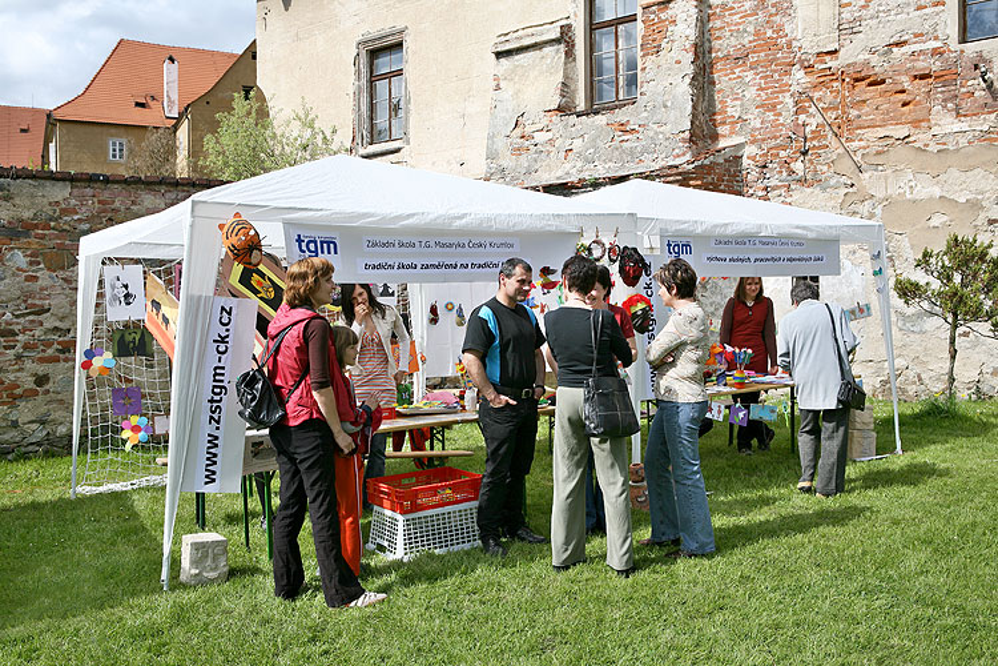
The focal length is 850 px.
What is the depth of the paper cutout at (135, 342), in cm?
710.2
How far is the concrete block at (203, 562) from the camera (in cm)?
478.1
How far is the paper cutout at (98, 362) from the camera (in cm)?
707.0
